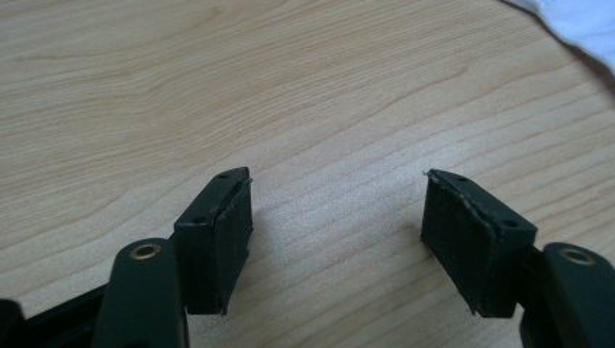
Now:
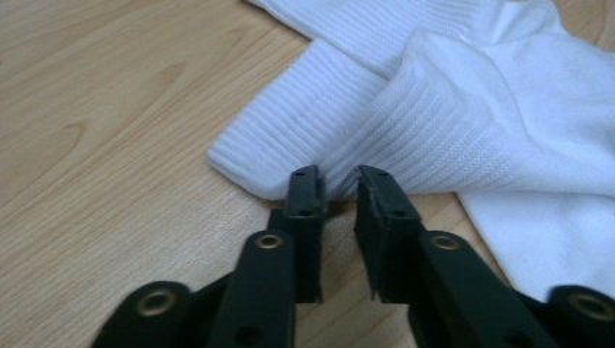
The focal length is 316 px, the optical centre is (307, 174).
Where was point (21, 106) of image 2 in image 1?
out of view
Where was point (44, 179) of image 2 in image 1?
[261, 16]
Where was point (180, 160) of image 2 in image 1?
[366, 22]
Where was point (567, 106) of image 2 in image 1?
out of view
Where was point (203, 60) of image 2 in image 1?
out of view
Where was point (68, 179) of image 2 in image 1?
[280, 19]
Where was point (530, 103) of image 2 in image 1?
out of view
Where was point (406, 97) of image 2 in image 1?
out of view
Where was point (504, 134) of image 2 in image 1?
out of view
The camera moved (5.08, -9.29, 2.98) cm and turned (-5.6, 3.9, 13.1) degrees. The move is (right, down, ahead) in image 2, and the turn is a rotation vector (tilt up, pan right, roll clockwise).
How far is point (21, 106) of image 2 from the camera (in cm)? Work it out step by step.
Same point in image 1: out of view, so can't triangulate
Depth ~ 14.2 cm
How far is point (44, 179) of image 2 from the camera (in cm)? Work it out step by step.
Same point in image 1: (261, 16)
Lens distortion: small
Corrected for the turn = (261, 16) rotated by (5.6, -3.9, -13.1) degrees = (195, -9)
Disparity in y = -9 - 179 = -188 px
Pixels from centre = -9 - 174 = -183 px
Depth = (focal length * move down - pixels from centre * move ahead) / disparity = (316 * (-9.29) - (-183) * 2.98) / (-188) = (-2935.64 - (-545.34)) / (-188) = -2390.3 / (-188) = 12.7 cm
